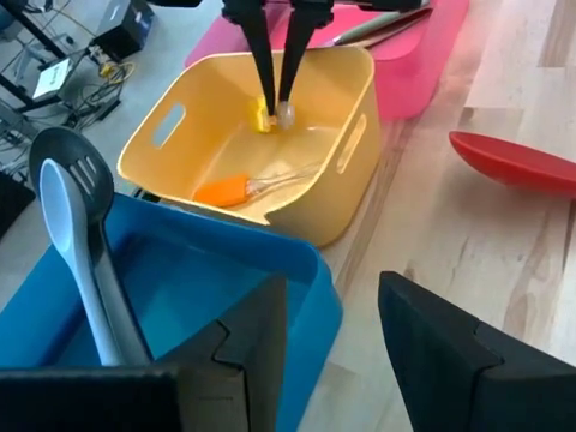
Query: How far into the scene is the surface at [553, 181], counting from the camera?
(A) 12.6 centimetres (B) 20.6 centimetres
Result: B
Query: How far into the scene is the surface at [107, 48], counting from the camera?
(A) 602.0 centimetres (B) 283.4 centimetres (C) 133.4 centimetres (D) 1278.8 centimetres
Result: B
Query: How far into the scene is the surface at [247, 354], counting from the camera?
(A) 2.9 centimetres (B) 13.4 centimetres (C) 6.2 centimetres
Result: C
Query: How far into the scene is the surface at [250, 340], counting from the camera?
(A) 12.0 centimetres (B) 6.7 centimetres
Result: B
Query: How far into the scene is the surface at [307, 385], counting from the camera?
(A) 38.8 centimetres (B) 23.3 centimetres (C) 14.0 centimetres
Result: B
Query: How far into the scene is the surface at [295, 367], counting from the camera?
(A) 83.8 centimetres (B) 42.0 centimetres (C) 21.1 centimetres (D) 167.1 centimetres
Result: C
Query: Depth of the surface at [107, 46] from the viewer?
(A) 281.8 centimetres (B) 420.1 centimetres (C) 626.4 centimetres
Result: A
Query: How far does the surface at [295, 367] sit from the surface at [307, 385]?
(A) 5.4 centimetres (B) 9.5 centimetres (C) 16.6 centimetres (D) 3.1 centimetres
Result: D
